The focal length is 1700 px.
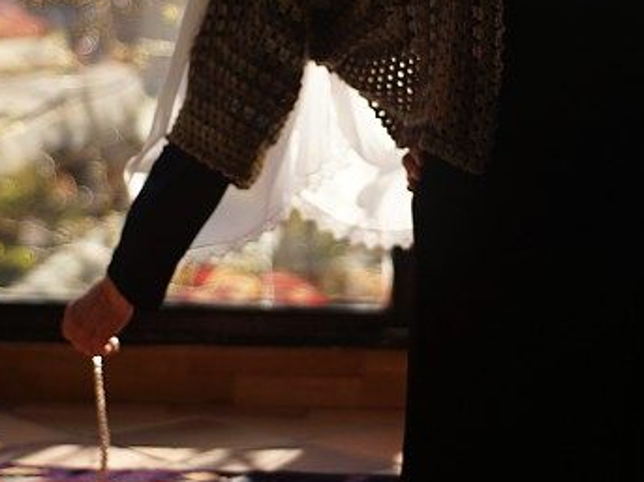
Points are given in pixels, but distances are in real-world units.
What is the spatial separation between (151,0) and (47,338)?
2.43 ft

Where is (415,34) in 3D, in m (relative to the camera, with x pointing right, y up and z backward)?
(0.12, 0.26, -2.09)

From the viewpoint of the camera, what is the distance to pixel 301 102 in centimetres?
258

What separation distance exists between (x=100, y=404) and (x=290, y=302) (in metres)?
1.13

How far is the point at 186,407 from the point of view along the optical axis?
3.52 metres

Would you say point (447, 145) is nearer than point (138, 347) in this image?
Yes

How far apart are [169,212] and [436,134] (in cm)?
35

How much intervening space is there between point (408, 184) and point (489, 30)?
37 cm

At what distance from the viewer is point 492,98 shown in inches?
81.4

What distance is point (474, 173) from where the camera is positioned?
2.10 meters

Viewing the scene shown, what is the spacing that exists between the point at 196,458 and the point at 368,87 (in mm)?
1119

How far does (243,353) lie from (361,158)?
40.1 inches

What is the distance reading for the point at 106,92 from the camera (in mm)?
3575

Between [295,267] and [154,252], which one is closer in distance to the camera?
[154,252]

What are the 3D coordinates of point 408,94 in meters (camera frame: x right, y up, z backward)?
(0.11, 0.19, -2.16)

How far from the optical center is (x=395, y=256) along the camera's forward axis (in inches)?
138

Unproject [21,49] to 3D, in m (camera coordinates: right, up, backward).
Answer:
(-0.63, 0.40, -3.59)

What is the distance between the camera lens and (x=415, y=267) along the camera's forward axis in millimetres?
2230

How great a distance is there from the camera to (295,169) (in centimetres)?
259

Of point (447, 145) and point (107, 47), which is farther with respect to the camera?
point (107, 47)

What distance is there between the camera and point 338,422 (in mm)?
3379
